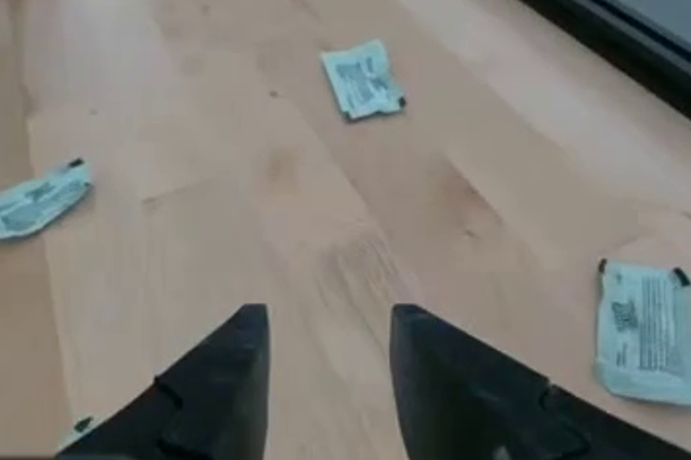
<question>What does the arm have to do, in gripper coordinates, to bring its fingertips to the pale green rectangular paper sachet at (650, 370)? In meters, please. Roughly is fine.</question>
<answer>It's 0.12 meters right, 0.07 meters down and 0.09 meters forward.</answer>
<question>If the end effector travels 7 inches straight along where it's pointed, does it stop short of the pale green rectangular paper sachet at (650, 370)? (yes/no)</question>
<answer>no</answer>
